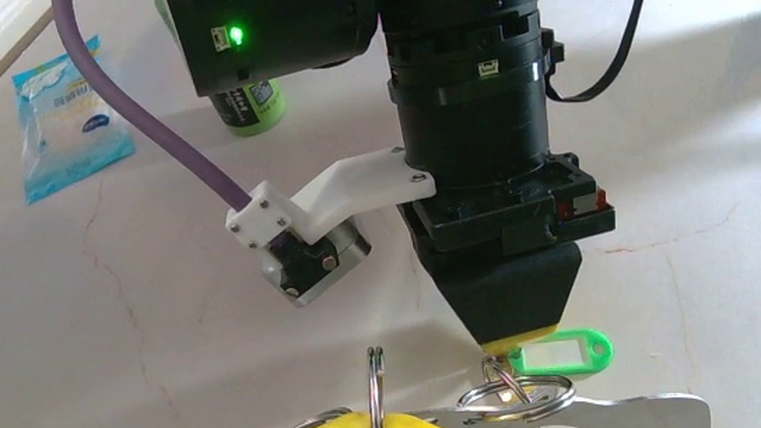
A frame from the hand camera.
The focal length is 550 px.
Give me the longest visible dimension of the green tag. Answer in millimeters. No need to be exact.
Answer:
Roughly 48 mm.
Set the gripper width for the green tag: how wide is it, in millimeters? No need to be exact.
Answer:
Roughly 21 mm.
